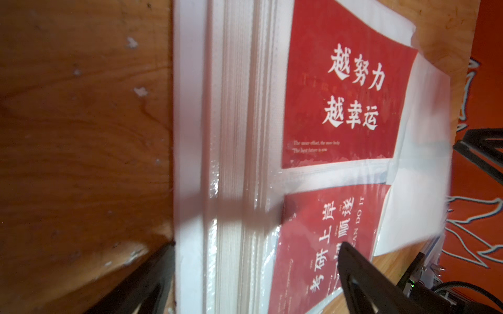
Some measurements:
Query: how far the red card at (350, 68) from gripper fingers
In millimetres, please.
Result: roughly 122 mm
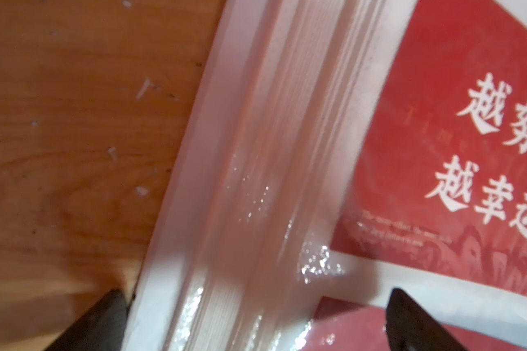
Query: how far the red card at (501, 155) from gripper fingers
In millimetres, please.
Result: roughly 109 mm
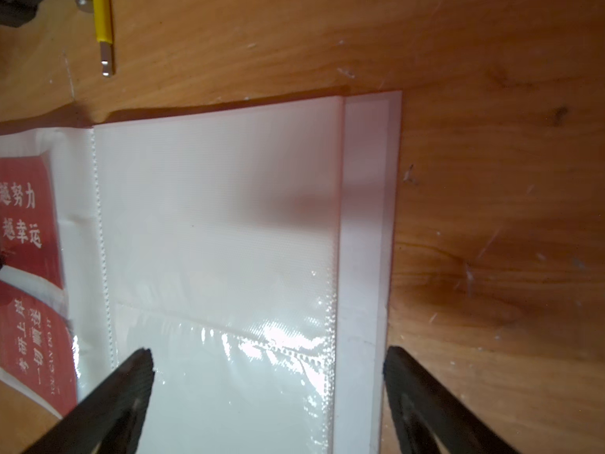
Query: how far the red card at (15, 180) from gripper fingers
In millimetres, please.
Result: roughly 289 mm
